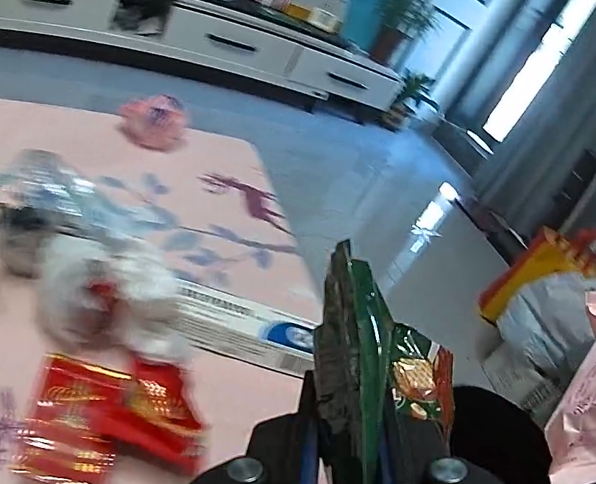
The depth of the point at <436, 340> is 1.21 metres.
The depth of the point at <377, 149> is 2.21 metres.
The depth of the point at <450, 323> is 1.31 metres.
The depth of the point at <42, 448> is 0.21 metres.
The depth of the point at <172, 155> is 0.55 metres.
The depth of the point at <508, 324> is 1.09 metres.
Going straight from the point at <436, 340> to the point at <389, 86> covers 1.53 metres.
